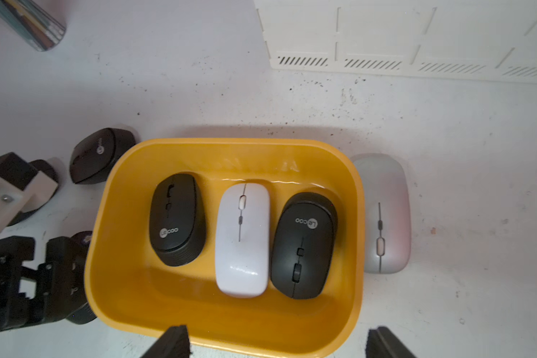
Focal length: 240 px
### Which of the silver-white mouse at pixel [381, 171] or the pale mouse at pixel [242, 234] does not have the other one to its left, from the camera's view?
The pale mouse

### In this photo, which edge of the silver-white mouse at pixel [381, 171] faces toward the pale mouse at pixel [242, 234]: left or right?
Left

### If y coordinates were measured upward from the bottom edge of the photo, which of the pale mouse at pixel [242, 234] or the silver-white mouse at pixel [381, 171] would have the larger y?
The silver-white mouse

